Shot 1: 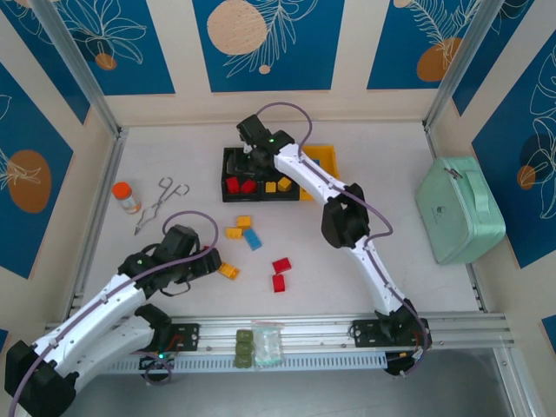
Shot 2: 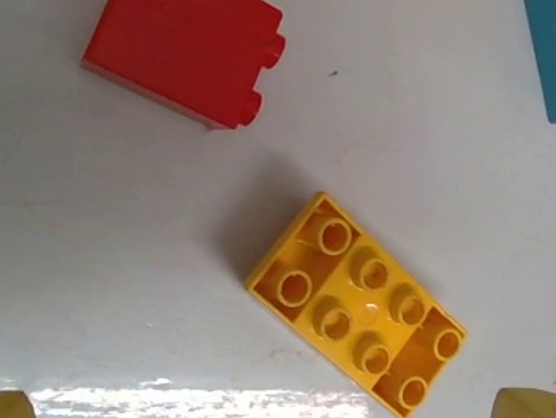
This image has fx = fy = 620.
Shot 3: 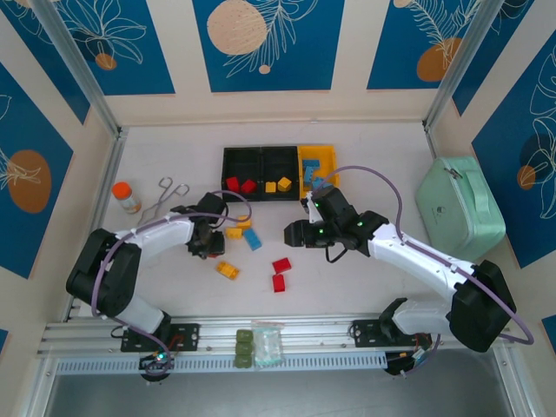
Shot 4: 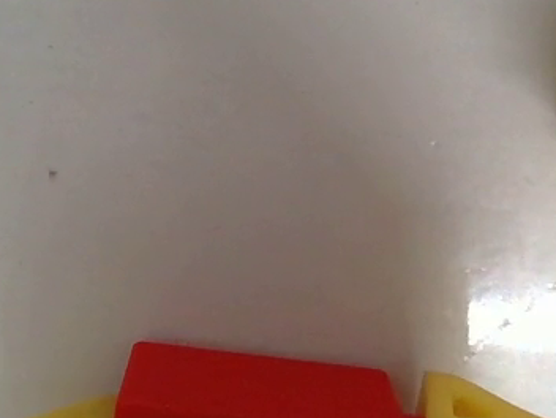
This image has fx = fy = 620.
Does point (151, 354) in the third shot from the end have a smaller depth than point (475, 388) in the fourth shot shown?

no

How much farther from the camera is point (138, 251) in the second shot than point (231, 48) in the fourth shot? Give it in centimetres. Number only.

7.7

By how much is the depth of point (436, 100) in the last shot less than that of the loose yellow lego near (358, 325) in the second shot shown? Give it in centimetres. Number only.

8.0

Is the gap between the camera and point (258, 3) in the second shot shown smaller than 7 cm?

no

